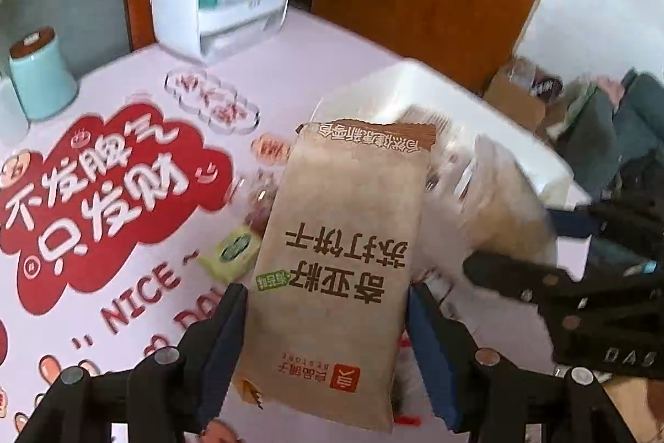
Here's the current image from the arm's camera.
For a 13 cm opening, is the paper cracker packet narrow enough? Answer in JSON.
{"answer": true}

